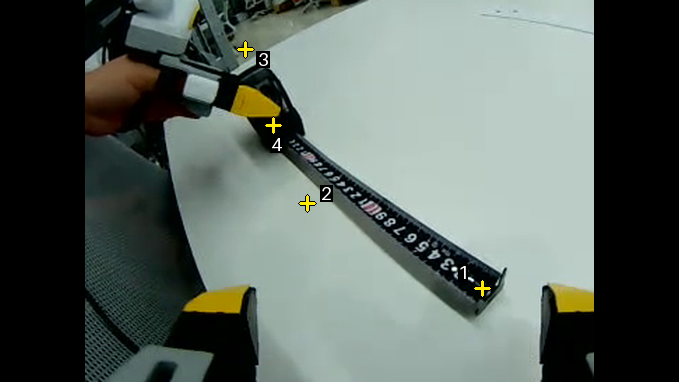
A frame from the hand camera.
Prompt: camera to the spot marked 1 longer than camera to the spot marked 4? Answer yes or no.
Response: No

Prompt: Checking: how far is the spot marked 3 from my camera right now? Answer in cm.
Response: 376.3cm

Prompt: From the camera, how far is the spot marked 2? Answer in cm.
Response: 25.1cm

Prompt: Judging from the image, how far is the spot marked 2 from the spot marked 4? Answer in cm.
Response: 10.1cm

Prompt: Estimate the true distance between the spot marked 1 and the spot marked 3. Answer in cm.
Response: 440.8cm

